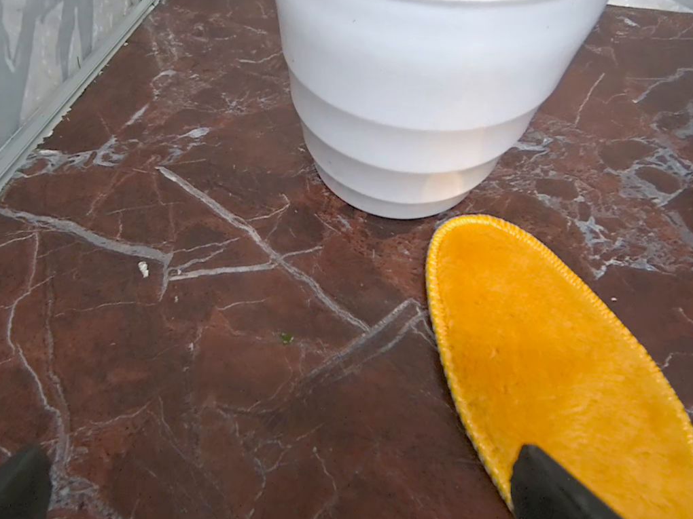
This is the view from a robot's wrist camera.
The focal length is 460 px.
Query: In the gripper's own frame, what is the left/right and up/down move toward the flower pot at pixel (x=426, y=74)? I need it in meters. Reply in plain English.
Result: To center the flower pot at pixel (x=426, y=74) on the tool axis, the gripper moves 0.045 m to the right and 0.059 m up.
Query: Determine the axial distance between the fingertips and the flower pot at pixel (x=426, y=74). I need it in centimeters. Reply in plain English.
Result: Moving straight along its axis, the tool tip reaches the level of the flower pot at pixel (x=426, y=74) after 8.6 cm.
